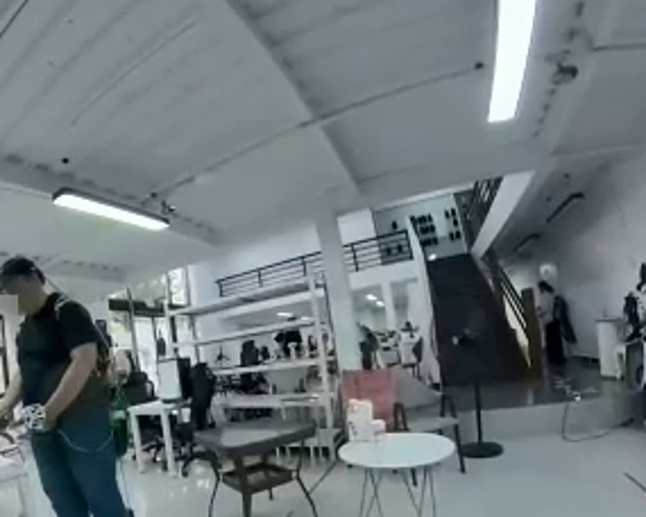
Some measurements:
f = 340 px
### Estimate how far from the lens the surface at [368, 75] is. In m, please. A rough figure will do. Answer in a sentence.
Along the camera's viewing axis, the surface at [368, 75] is 2.6 m out.

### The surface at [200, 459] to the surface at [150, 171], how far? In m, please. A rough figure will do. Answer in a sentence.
A string stretched from the surface at [200, 459] to the surface at [150, 171] would measure 3.1 m.

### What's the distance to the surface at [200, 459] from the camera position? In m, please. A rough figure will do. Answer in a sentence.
From the lens, the surface at [200, 459] is about 3.2 m away.

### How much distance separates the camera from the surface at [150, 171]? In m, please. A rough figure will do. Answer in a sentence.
Seen from the camera, the surface at [150, 171] lies at a depth of 3.0 m.

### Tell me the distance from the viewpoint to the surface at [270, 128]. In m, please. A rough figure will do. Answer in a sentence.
The surface at [270, 128] is at a depth of 2.9 m.

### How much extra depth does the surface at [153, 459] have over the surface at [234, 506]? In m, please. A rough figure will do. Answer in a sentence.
From the viewpoint, the surface at [153, 459] is farther than the surface at [234, 506] by approximately 1.3 m.

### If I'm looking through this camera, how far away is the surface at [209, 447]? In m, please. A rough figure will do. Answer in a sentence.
In camera coordinates, the surface at [209, 447] has a depth of 1.8 m.

